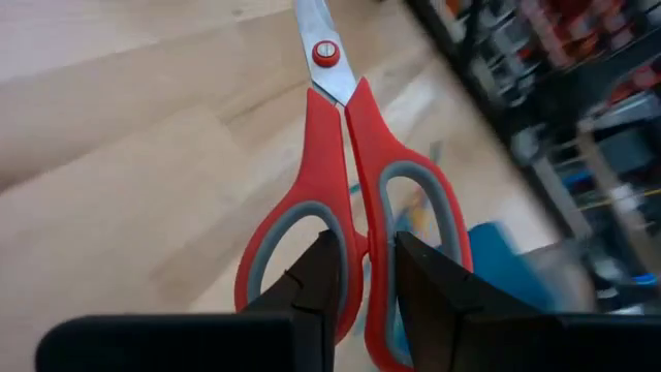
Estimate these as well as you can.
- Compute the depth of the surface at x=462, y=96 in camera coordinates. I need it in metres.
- 0.564 meters
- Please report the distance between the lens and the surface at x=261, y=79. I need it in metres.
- 0.273 meters
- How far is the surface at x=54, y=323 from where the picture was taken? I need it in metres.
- 0.140 meters
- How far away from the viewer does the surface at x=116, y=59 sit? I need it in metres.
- 0.199 meters
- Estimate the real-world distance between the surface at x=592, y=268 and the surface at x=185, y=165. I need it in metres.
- 0.770 meters
